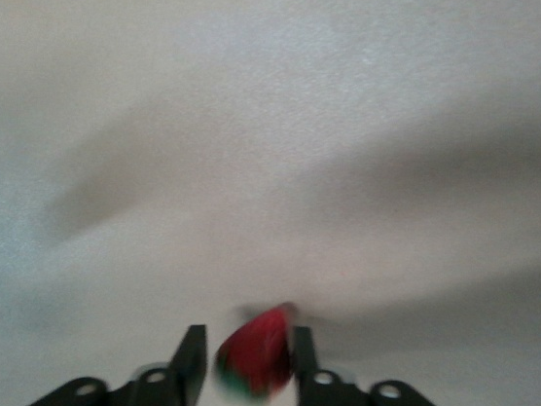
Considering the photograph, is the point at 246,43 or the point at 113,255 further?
the point at 113,255

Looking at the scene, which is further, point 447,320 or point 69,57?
point 69,57

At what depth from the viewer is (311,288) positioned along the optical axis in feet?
0.525

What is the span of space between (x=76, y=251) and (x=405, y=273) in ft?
0.562

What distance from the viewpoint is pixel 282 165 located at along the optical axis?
15.4 cm

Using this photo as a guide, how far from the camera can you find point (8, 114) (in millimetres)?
204

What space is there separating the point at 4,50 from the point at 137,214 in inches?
4.37

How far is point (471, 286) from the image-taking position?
13.7 cm

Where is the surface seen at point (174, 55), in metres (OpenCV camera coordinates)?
(-0.041, -0.063, 0.162)

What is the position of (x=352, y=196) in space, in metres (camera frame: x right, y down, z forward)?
(0.032, -0.003, 0.146)

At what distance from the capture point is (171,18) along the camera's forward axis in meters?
0.158

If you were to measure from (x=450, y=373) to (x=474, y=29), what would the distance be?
12.6 cm

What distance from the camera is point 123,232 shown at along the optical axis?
19.2cm

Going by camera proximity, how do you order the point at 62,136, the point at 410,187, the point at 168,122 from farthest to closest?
the point at 62,136, the point at 168,122, the point at 410,187

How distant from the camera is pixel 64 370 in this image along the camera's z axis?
0.233m

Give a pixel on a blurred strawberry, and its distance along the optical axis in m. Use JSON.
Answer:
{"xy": [259, 355], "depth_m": 0.139}

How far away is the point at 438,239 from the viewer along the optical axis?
0.138 meters

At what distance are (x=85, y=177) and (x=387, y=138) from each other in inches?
5.88
